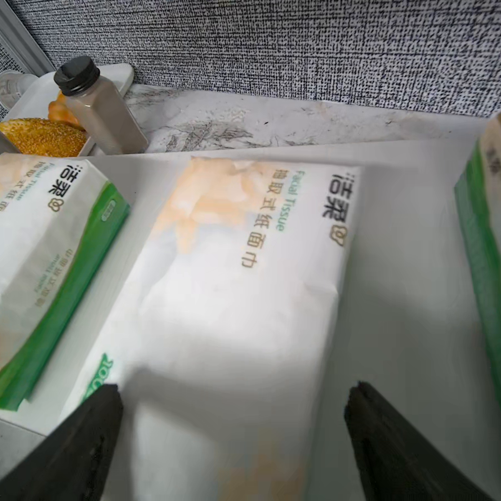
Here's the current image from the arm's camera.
Operator: Compute the displacement from the fingertips to the outer white pack at (212, 343) in the end-effector frame. Give it in mm.
Robot: left: 8 mm, up: 16 mm, forward: 10 mm
